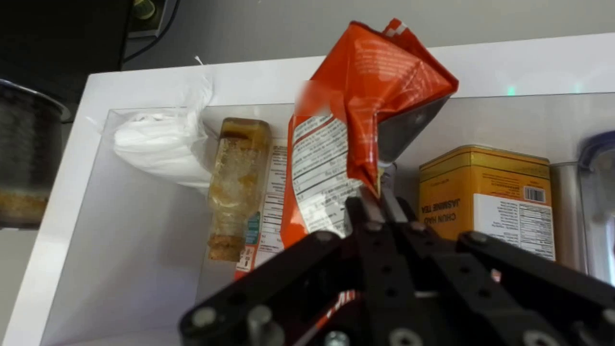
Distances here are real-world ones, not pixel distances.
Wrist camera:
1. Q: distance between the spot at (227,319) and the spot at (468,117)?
Estimated: 23.1 centimeters.
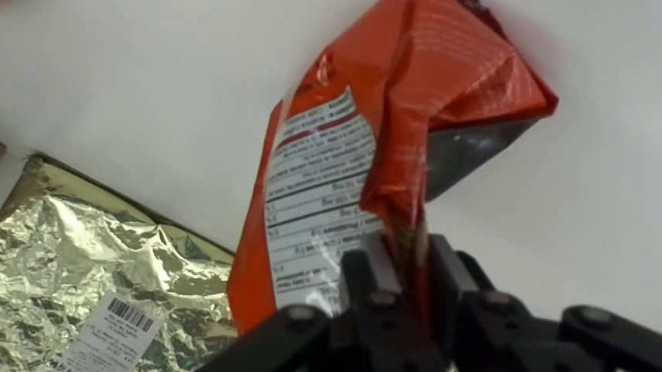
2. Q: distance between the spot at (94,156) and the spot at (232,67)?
Estimated: 23.9 centimeters.
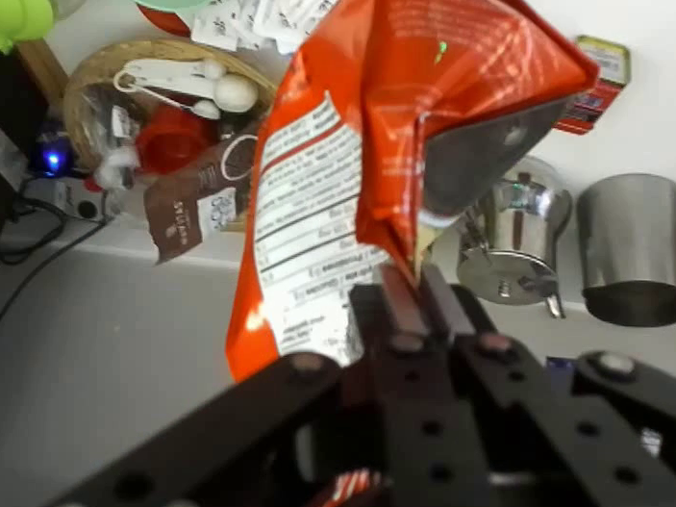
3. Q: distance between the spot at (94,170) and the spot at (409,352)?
Estimated: 69.7 centimeters.
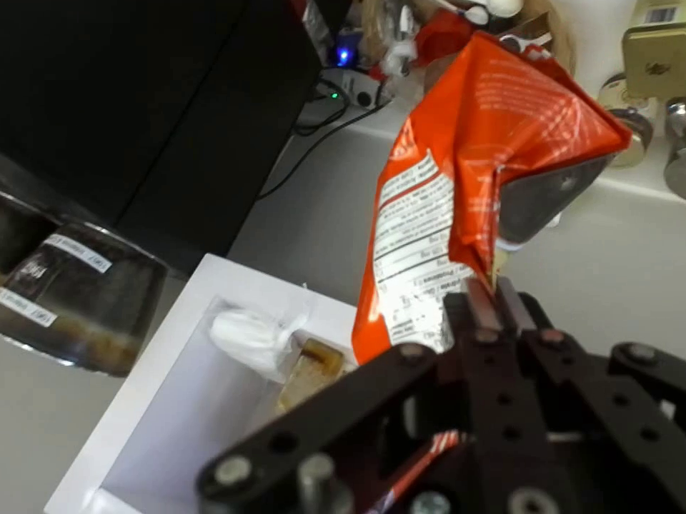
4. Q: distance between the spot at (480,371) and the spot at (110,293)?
Estimated: 52.2 centimeters.
